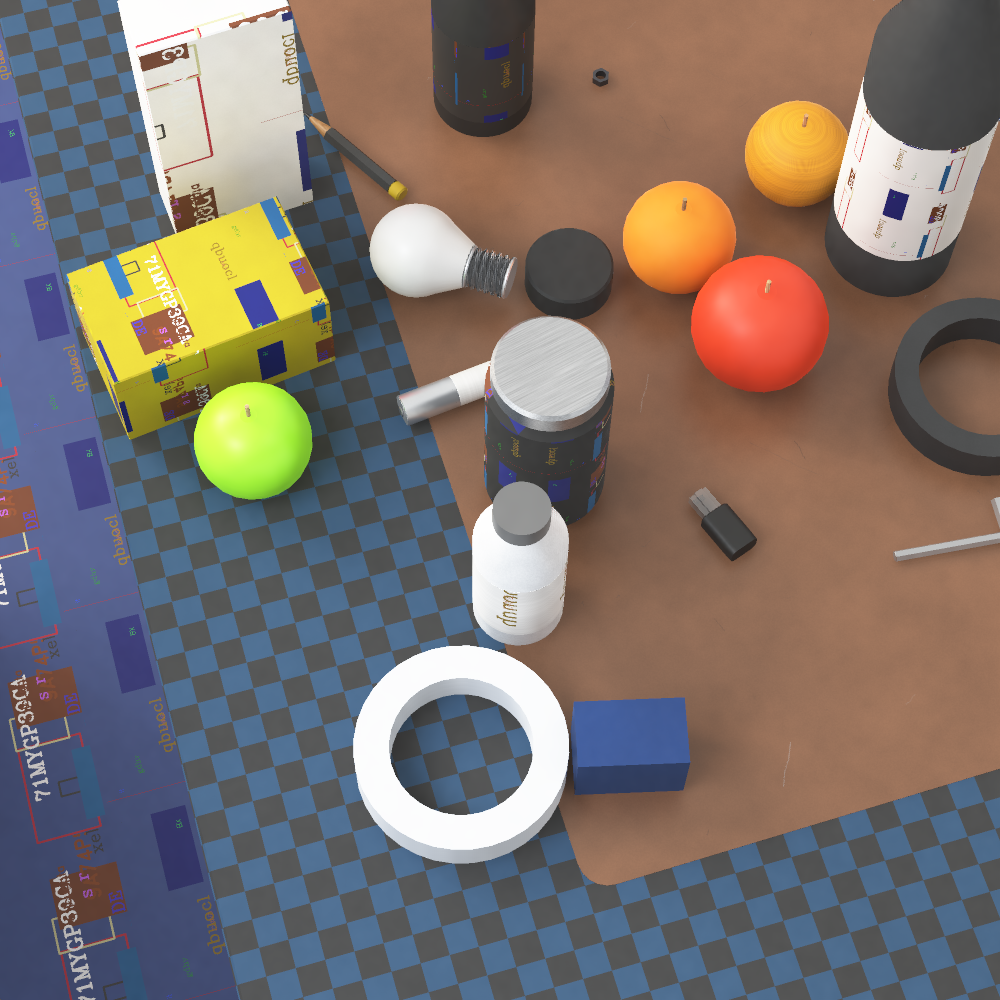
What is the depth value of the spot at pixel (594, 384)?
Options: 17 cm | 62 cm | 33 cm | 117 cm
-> 117 cm
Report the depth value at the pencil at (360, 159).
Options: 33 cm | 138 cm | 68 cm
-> 138 cm
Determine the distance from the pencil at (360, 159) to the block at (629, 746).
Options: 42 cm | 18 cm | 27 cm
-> 42 cm
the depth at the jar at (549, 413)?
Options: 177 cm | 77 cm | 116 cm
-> 116 cm
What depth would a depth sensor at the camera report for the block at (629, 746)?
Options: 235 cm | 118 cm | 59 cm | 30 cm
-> 118 cm
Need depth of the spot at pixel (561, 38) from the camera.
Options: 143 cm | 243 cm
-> 143 cm
